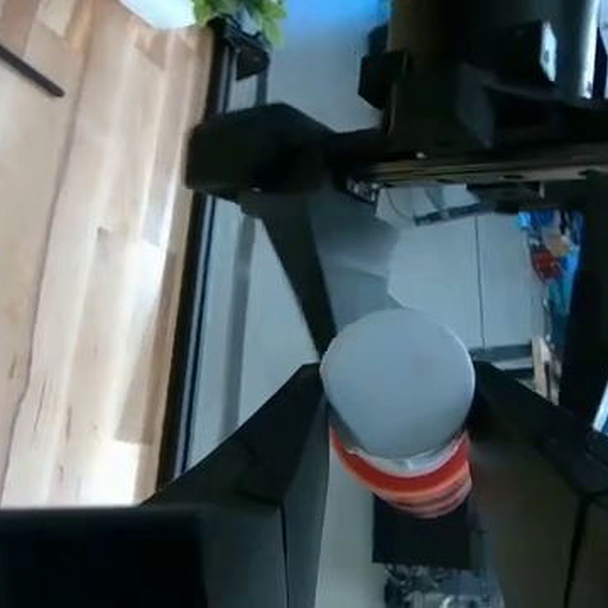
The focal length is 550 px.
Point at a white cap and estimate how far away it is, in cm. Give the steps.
Location: (396, 370)
Endpoints: (382, 311), (418, 455)
Span in the image = sqrt((418 - 382)**2 + (455 - 311)**2) = 148 px
True span ~ 2.6 cm
Distance from the camera = focal length * true span / span in the image = 550 * 2.6 / 148 = 9.7 cm
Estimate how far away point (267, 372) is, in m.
2.102
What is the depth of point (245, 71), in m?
0.647
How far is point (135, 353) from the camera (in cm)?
45.7
